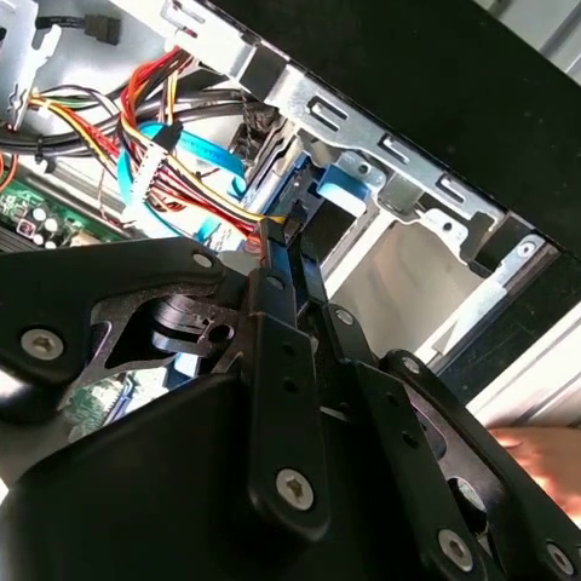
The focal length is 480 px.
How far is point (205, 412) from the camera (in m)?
0.080
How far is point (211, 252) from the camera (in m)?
0.122
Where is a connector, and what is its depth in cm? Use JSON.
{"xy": [104, 29], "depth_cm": 27.5}
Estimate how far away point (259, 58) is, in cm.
13.1
